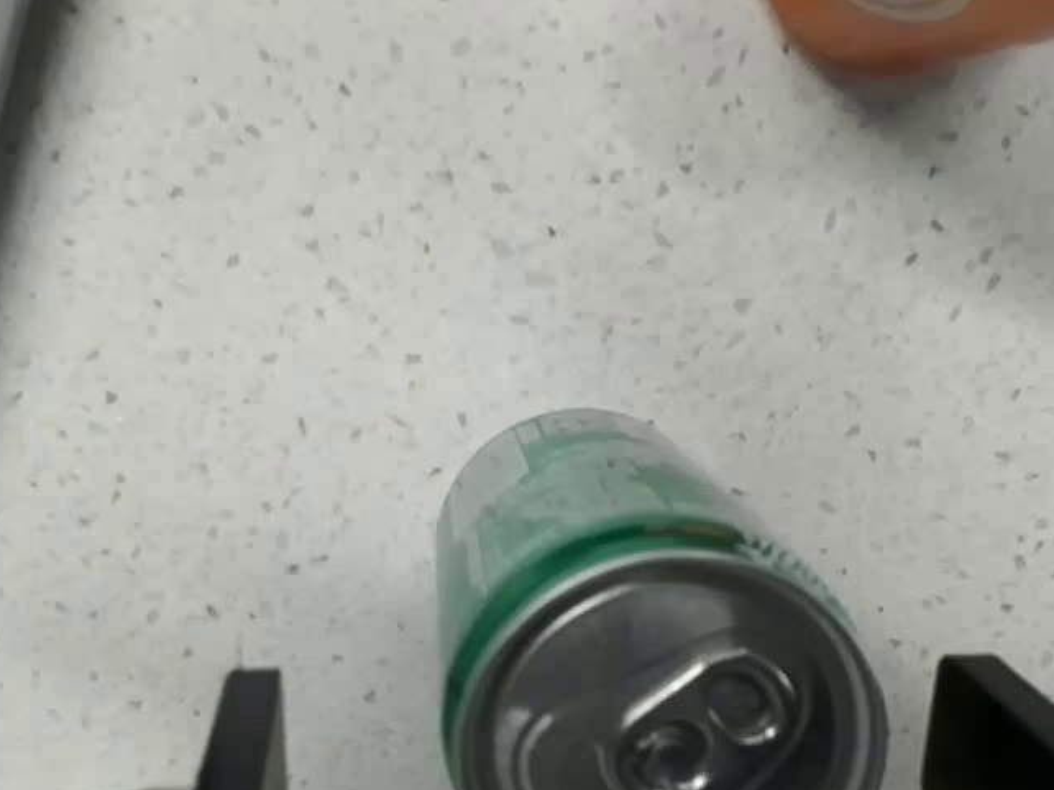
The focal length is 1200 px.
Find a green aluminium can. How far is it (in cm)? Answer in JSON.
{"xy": [667, 721], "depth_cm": 15.0}
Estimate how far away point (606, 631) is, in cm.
14.8
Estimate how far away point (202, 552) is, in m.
0.25
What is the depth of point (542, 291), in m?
0.24
